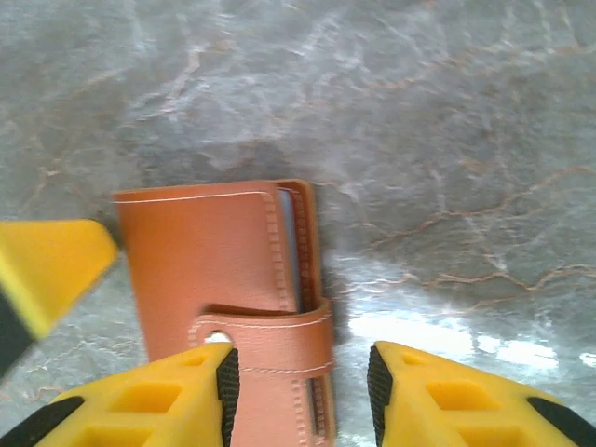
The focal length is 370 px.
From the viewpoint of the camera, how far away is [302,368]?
0.117 m

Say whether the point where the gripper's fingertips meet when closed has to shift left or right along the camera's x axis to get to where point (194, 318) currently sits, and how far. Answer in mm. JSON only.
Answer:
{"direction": "left", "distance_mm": 38}

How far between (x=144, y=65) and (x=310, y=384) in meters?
0.129

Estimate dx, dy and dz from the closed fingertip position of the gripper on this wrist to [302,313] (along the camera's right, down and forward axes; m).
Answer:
(0.000, -0.005, 0.025)

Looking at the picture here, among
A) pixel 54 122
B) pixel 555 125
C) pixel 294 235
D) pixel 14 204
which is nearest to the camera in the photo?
pixel 555 125

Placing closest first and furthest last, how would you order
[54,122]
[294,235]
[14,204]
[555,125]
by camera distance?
[555,125], [294,235], [54,122], [14,204]

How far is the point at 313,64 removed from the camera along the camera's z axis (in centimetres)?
10.9

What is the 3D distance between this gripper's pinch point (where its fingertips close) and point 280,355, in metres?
0.025

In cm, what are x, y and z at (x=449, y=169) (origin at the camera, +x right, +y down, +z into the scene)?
(4.1, -1.4, 10.1)

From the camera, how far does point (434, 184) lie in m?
0.103

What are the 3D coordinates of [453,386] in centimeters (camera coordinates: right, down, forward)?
(2.9, 3.2, 6.9)

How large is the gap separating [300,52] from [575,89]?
0.073 m

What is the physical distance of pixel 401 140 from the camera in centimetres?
10.4

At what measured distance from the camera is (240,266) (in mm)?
115

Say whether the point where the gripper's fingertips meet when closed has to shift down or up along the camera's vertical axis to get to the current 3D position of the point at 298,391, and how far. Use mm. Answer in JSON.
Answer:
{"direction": "down", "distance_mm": 22}

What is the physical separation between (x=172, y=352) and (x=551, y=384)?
0.413 ft

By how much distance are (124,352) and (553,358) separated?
0.180 metres

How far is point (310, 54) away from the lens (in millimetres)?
109

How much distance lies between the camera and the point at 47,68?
0.156 m

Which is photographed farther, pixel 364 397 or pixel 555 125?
pixel 364 397

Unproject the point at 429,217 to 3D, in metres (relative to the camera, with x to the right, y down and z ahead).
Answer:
(0.037, -0.001, 0.106)

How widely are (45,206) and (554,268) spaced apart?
21.3 cm

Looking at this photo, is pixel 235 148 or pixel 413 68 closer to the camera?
pixel 413 68

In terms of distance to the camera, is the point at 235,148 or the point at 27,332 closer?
the point at 27,332

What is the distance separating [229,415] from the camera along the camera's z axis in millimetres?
85

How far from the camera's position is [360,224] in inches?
4.53
